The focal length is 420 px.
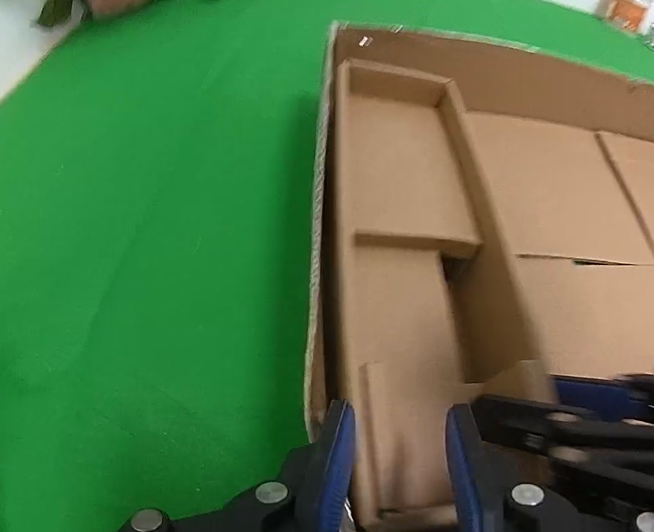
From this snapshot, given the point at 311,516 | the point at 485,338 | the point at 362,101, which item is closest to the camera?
the point at 311,516

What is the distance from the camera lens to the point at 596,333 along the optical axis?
0.685ft

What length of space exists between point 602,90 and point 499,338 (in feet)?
0.86

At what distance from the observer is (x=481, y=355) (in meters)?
0.18

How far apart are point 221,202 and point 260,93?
14.0 centimetres

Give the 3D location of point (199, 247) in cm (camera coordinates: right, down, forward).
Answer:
(-8.2, -1.3, 26.4)

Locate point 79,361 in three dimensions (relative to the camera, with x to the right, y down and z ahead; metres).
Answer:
(-0.149, 0.052, 0.216)

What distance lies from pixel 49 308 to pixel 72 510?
12.7 centimetres

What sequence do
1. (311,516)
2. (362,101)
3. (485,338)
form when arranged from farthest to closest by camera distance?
(362,101), (485,338), (311,516)

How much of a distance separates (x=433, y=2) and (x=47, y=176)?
0.58m

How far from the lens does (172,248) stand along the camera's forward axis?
0.26 metres

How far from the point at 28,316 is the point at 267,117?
0.24 metres

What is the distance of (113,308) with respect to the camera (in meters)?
0.24

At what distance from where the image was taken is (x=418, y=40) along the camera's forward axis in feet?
0.90

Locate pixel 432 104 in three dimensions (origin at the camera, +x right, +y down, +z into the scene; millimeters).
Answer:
(69, -112, 269)

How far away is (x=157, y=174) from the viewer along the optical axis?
0.989ft

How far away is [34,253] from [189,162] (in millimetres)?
139

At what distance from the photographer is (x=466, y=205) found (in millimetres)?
212

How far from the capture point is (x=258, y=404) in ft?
0.69

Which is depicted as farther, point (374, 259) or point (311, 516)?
point (374, 259)

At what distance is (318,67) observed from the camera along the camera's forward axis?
0.40m

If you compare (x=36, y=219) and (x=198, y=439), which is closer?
(x=198, y=439)

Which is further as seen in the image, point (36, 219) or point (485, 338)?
point (36, 219)
